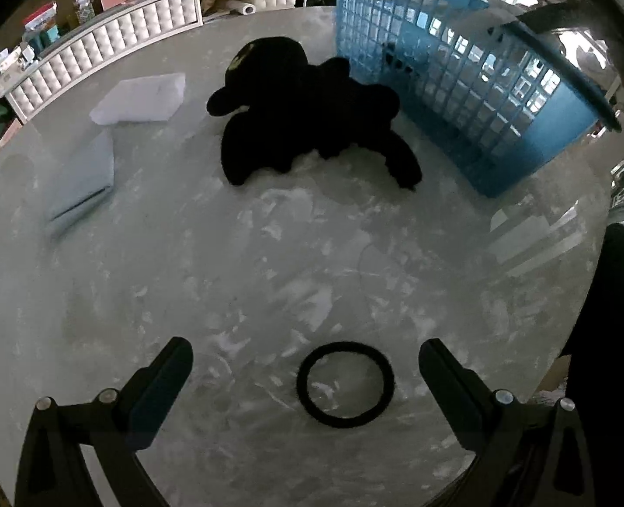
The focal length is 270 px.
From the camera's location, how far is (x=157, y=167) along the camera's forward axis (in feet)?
0.51

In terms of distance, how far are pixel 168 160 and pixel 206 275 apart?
0.304 ft

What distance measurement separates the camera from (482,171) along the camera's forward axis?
16.9cm

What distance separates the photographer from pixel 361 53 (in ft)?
0.65

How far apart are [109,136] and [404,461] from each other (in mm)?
312

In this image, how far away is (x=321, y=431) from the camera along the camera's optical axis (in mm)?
107

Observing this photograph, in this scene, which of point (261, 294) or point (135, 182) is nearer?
point (261, 294)

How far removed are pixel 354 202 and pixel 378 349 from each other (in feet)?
0.28

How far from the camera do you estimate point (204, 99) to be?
0.19 metres

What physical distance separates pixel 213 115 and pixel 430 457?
260 mm

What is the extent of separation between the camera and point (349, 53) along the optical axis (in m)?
0.21

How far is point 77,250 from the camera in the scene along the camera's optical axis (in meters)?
0.13

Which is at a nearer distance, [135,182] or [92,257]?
[92,257]

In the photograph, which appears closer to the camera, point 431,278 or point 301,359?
point 301,359

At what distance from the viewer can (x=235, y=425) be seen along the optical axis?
0.10 metres

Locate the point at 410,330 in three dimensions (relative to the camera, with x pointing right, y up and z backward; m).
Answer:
(0.052, -0.040, -0.129)

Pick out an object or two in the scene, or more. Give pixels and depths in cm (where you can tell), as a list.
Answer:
- basket (453, 77): 13.8 cm
- black plush toy (309, 107): 14.8 cm
- folded grey cloth (81, 182): 14.0 cm
- black hair tie (346, 390)
- round marble table (256, 273): 13.4 cm

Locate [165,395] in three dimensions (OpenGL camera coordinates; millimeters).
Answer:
(-51, -50, -74)
